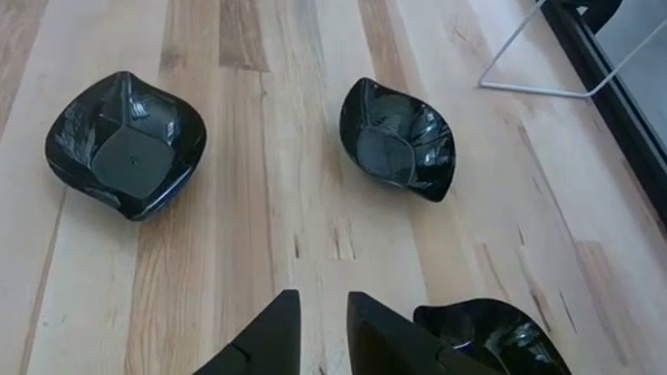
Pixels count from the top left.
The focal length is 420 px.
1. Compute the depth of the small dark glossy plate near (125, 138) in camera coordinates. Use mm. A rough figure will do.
260mm or so.
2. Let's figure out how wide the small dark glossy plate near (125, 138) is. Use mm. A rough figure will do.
About 82mm across.
